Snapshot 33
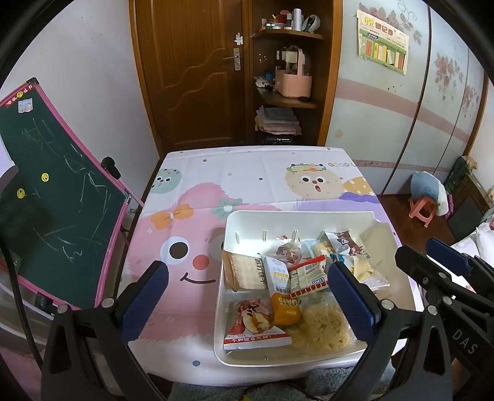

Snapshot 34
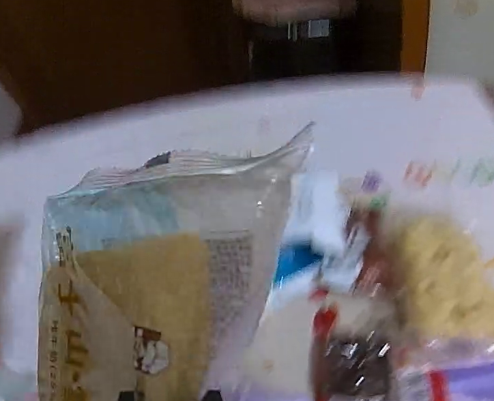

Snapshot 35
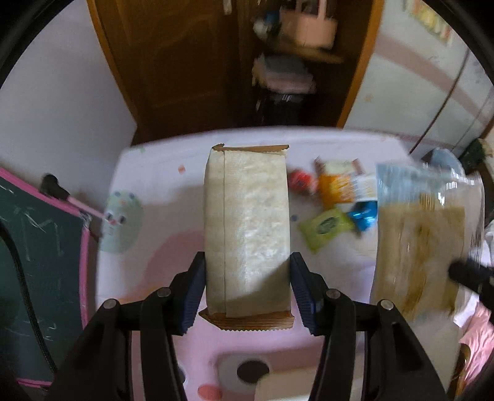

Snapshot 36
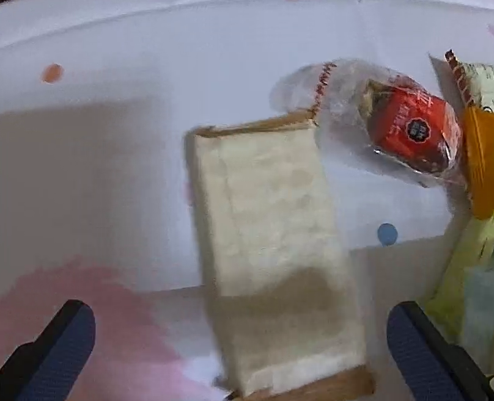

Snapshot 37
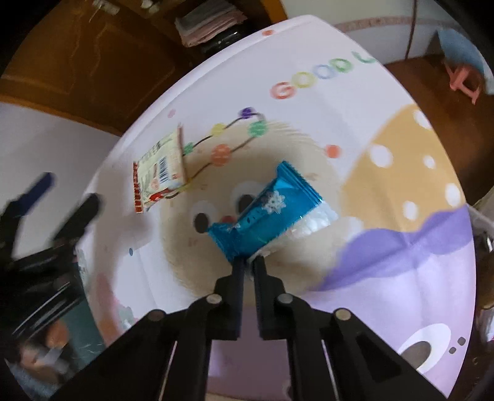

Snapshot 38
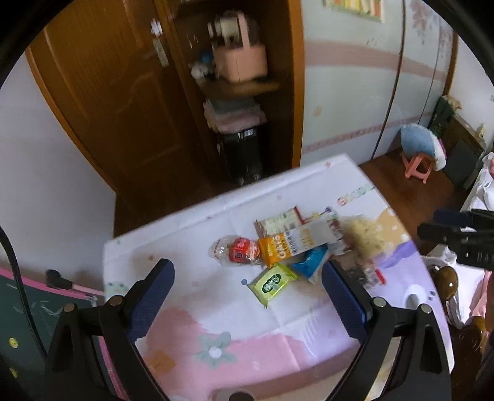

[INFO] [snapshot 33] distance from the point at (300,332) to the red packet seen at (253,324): 7.2 cm.
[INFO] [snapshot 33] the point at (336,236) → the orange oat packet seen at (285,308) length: 18.6 cm.
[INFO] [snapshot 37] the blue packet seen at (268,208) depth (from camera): 11.1 cm.
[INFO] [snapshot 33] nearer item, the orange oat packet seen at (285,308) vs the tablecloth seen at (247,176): The orange oat packet.
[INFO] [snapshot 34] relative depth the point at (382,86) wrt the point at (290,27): -57.2 cm.
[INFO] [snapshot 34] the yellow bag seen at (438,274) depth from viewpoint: 23.2 cm.
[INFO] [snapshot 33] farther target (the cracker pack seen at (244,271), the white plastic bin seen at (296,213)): The white plastic bin.
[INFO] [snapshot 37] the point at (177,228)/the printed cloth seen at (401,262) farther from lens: The point at (177,228).
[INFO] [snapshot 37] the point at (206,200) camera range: 15.9 cm.
